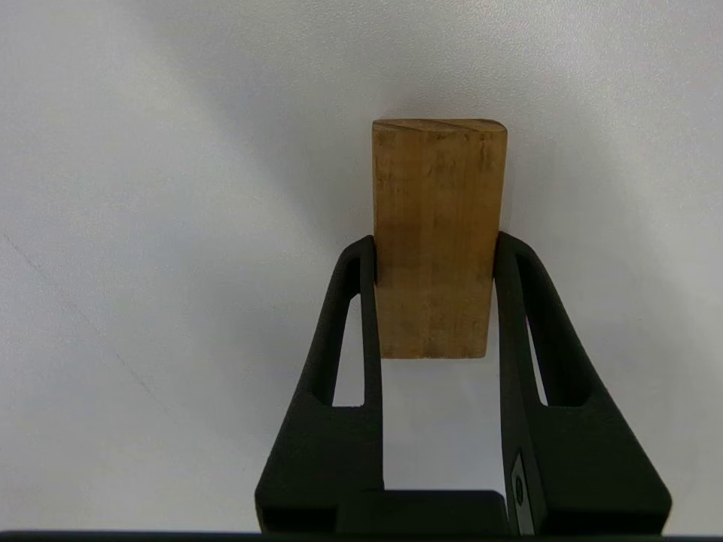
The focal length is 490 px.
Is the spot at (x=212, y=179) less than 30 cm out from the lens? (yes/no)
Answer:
Yes
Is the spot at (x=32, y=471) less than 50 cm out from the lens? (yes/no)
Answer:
Yes
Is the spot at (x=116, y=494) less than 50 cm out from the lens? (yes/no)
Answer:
Yes
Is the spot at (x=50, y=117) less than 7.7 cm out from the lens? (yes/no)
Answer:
No
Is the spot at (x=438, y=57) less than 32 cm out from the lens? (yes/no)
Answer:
Yes
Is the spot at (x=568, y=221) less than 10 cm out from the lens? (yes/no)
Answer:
No
